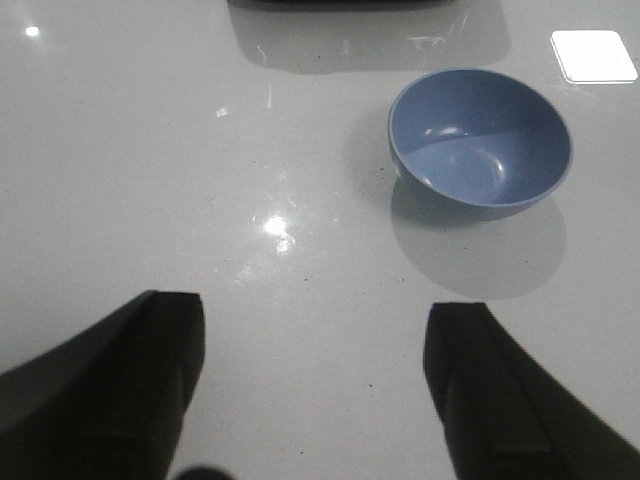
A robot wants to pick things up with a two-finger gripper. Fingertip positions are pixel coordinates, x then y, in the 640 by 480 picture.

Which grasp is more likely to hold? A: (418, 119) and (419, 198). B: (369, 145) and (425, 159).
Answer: B

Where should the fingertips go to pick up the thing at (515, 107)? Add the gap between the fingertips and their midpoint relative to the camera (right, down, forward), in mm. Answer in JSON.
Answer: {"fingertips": [[454, 249], [465, 196]], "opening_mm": 47, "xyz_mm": [101, 3, 356]}

